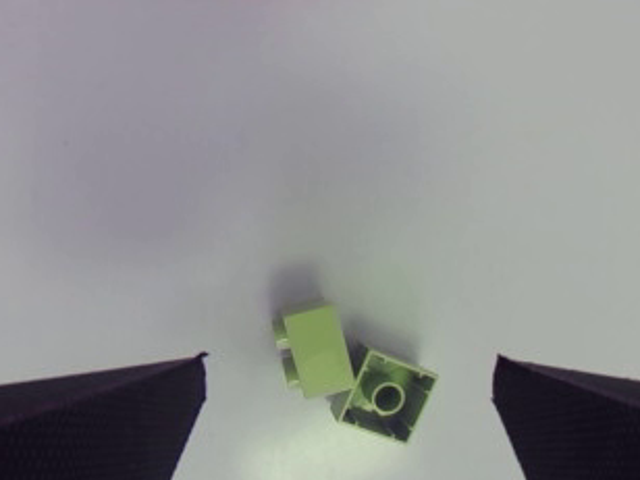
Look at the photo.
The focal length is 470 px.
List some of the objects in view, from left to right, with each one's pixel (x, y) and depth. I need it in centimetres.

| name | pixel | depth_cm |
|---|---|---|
| green toy brick | [316, 362] | 16.3 |
| green toy brick | [389, 395] | 18.3 |

